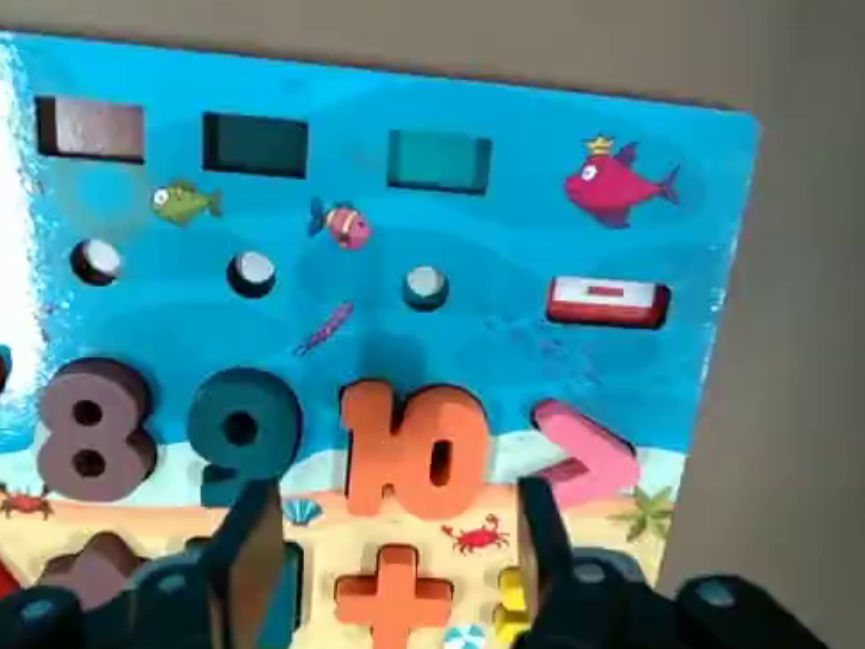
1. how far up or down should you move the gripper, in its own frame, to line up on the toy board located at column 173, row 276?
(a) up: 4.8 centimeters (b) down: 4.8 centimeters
(a)
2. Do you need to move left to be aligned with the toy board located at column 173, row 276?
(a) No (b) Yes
(b)
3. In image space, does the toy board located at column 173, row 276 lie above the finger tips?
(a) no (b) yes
(b)
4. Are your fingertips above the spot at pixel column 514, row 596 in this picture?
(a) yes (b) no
(a)
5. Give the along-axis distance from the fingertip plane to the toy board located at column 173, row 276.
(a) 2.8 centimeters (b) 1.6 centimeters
(a)
